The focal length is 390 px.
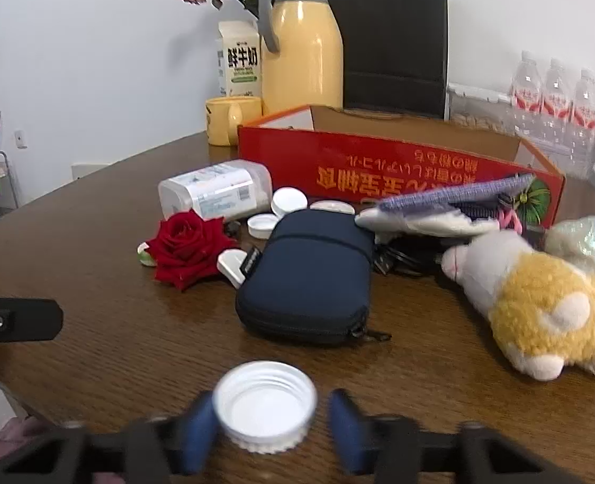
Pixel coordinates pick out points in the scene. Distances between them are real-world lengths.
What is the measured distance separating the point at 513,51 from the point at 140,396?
84.5 cm

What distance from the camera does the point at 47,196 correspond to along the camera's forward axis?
1.535ft

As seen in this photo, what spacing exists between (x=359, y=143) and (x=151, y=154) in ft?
1.330

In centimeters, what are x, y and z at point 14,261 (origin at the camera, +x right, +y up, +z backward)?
(-26.2, -0.7, -29.8)

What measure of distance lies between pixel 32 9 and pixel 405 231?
1.617 metres

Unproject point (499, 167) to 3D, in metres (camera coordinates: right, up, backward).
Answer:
(0.183, 0.074, -0.323)

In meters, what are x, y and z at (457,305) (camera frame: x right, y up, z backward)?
(0.105, -0.039, -0.241)

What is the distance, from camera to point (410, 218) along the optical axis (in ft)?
0.794

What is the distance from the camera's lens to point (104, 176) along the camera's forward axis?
523mm

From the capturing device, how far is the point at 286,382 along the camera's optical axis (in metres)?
0.147

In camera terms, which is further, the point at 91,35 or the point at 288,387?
the point at 91,35

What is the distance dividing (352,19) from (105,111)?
0.859 m

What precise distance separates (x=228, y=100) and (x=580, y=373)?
0.628 metres

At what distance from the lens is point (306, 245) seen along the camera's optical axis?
24.3 centimetres

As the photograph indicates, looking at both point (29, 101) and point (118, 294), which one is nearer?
point (118, 294)

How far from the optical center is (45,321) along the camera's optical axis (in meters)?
0.143

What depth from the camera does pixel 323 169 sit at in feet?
1.281

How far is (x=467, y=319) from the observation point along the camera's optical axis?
22.9 cm

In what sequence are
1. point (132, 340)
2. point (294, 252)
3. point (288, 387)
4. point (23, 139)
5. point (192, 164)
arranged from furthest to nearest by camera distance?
1. point (23, 139)
2. point (192, 164)
3. point (294, 252)
4. point (132, 340)
5. point (288, 387)

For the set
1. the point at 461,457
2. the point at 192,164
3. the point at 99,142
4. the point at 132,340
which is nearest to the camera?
the point at 461,457

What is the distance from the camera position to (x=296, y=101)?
2.049 feet

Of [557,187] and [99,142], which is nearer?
[557,187]

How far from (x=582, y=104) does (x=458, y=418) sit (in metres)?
0.737
